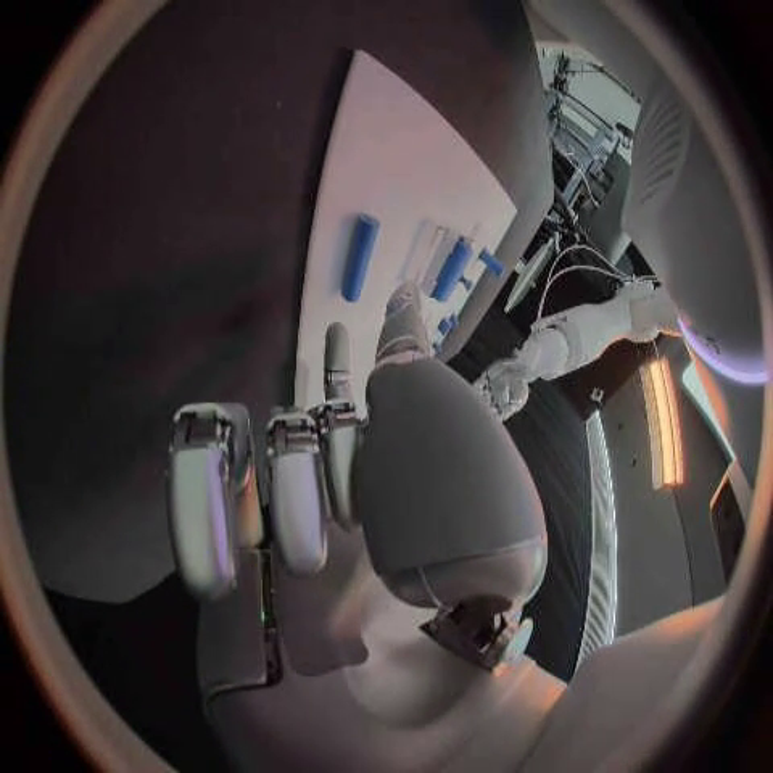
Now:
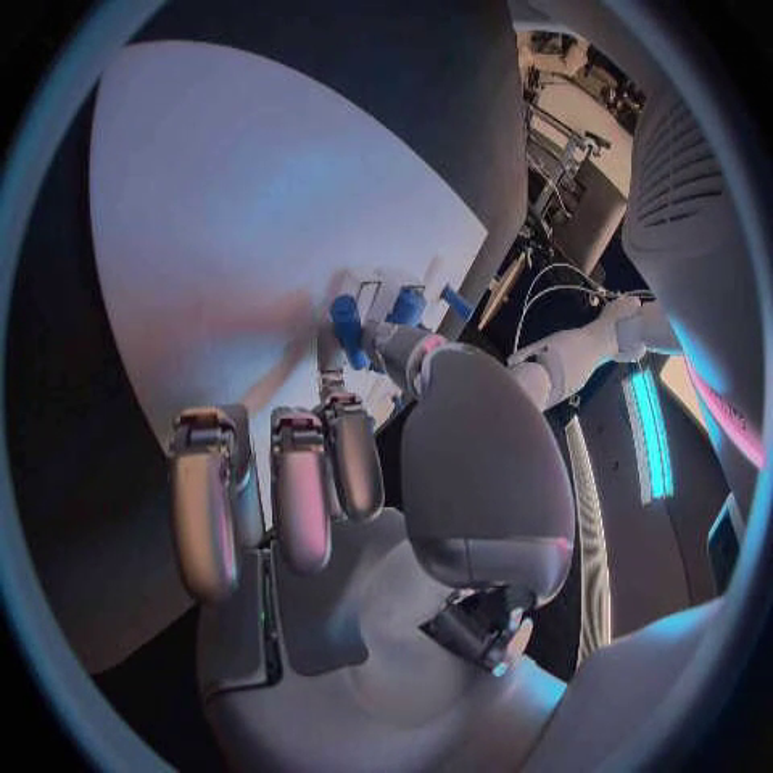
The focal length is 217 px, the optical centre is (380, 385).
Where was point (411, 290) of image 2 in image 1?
[464, 241]
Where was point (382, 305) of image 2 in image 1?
[446, 246]
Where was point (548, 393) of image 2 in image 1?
[566, 358]
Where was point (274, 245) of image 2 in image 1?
[399, 190]
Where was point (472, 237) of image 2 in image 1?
[505, 213]
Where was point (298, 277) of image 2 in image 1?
[404, 214]
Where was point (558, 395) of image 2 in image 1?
[575, 361]
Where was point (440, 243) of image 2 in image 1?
[481, 213]
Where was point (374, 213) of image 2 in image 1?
[447, 184]
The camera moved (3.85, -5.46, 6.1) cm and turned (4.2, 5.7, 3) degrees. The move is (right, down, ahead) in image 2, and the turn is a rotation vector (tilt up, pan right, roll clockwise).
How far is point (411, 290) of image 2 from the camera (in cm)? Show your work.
In image 1: (464, 241)
Lens distortion: too large to triangulate
Depth by eye ≈ 15.2 cm
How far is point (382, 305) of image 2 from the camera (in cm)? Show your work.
In image 1: (446, 246)
Lens distortion: too large to triangulate
Depth by eye ≈ 14.4 cm
